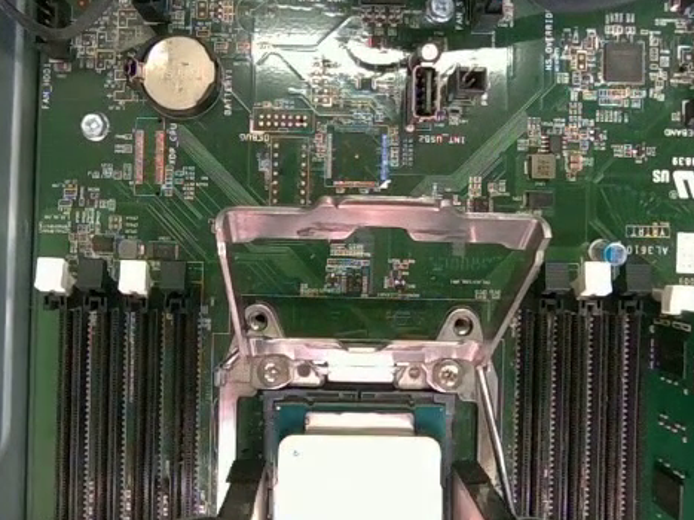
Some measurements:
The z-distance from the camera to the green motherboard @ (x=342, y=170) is sixteen centimetres.
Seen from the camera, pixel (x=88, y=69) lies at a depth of sixteen centimetres.
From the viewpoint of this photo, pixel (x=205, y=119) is sixteen centimetres away.
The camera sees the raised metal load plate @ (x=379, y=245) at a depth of sixteen centimetres.
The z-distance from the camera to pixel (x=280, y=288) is sixteen centimetres.
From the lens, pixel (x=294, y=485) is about fifteen centimetres away.
